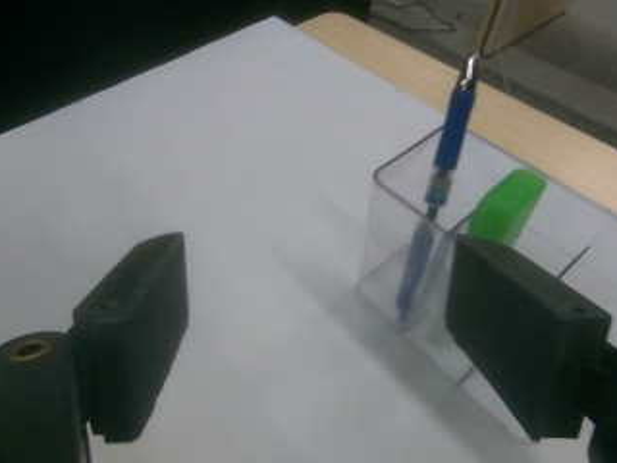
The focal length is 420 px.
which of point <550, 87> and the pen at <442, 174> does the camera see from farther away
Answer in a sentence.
As for point <550, 87> and the pen at <442, 174>, the farther away is point <550, 87>.
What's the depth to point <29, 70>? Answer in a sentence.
In camera coordinates, point <29, 70> has a depth of 377 mm.
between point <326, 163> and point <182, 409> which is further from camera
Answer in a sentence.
Comparing point <182, 409> and point <326, 163>, the more distant object is point <326, 163>.
